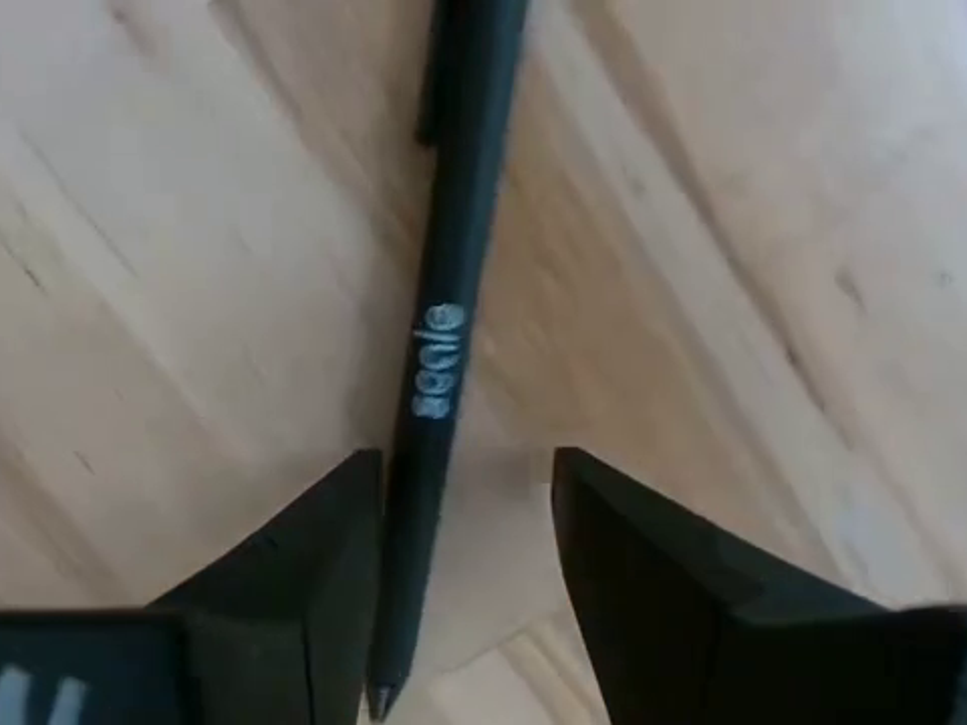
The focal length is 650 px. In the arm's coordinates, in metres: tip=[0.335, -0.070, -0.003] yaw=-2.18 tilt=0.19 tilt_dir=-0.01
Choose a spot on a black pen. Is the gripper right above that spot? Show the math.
Black pen: pixel (474, 47)
Spot straight below the gripper: (474, 462)
Offset right in the image ≈ -0.001 m
Offset up in the image ≈ 0.066 m
Image right, in the arm's axes = (cos(yaw), sin(yaw)) = (cos(-2.18), sin(-2.18)) = (-0.572, -0.820)
Image up, in the arm's axes = (-sin(yaw), cos(yaw)) = (0.820, -0.572)
Move = offset right · image right + offset up · image up = -0.001 · (-0.572, -0.820) + 0.066 · (0.820, -0.572) = (0.055, -0.037) m
Target = tip + move = (0.335, -0.070) + (0.055, -0.037) = (0.390, -0.107) m
Length of the move = √(0.055² + (-0.037)²) = 0.066 m
Lined up (within 0.02 m)? 0.066 ≥ 0.02, so no
